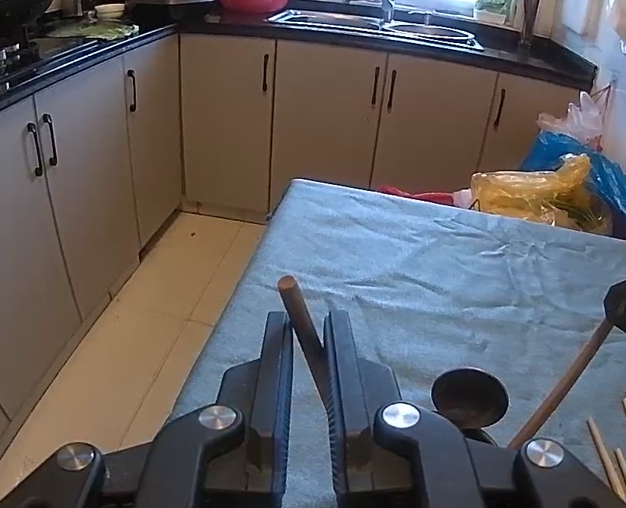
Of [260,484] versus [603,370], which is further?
[603,370]

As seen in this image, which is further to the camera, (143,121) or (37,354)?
(143,121)

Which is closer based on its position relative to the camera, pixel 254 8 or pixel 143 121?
pixel 143 121

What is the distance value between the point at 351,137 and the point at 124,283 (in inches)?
36.26

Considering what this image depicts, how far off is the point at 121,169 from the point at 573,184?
1.222 meters

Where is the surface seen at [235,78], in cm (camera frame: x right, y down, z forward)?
(-26.9, -59.9, 150.1)

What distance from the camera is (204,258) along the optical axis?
163.6 centimetres

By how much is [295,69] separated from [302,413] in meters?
1.325

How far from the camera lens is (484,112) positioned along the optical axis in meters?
1.406

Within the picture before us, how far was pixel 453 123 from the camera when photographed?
1.449 metres

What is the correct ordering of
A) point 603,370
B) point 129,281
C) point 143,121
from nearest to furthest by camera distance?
point 603,370, point 143,121, point 129,281

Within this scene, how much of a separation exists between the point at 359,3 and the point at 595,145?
1.141 metres

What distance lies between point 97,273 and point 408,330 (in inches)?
44.09

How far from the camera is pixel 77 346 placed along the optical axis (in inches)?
48.34

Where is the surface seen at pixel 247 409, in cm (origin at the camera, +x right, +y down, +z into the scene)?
(-1.3, 3.0, 8.6)

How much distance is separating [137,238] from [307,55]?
2.758ft

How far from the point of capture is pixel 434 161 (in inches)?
60.79

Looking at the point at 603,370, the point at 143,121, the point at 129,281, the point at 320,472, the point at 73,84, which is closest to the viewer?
the point at 320,472

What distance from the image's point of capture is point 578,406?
35.4 centimetres

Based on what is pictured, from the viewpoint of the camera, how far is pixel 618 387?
1.214 ft

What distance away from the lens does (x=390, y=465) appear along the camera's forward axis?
0.074 meters

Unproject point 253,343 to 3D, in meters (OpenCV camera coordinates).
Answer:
(-0.051, 0.077, 0.393)

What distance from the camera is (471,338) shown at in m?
0.422
